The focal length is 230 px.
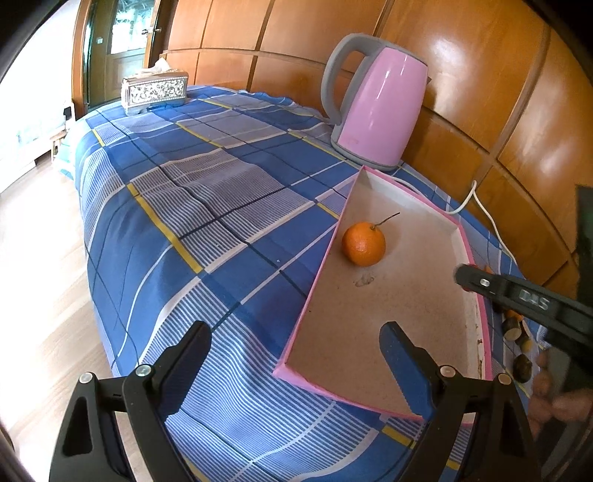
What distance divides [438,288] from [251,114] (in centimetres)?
48.8

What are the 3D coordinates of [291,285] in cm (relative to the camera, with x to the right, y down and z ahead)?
(-0.2, 2.1, 16.9)

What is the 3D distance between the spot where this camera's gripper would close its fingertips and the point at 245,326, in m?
0.035

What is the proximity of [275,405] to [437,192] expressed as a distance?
0.483 m

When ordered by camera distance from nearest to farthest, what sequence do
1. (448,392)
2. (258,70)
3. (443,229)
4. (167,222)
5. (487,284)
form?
(448,392), (487,284), (167,222), (443,229), (258,70)

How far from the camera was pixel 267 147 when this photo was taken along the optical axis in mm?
324

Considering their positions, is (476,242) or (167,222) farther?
(476,242)

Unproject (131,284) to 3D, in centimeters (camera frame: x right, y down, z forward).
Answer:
(-13.8, 2.2, 15.7)

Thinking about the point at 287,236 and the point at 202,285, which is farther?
the point at 287,236

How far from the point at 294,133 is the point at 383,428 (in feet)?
1.483

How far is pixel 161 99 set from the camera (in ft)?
1.234

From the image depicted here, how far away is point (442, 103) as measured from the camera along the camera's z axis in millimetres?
338

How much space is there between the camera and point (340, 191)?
28.3 centimetres

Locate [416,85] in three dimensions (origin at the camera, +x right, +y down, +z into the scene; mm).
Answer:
(199, -282, 252)

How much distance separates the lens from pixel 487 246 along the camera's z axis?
35.1 centimetres

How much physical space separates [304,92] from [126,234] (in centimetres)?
60.9

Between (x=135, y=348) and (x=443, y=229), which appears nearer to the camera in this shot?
(x=135, y=348)

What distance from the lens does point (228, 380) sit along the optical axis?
126 mm

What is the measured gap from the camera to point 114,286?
6.41 inches

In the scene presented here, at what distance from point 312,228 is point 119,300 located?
0.648ft

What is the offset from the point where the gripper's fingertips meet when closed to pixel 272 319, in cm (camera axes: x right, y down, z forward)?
(-1.4, 0.7, 1.9)

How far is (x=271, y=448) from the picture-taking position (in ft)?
0.358

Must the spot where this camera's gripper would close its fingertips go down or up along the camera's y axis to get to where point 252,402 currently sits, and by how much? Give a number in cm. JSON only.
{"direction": "down", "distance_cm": 5.6}

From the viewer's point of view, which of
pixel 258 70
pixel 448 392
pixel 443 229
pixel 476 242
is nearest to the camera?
pixel 448 392

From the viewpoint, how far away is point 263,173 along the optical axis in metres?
0.268

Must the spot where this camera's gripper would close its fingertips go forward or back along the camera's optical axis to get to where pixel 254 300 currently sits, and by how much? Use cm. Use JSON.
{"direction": "forward", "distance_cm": 2.3}

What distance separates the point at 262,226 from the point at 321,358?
0.406 ft
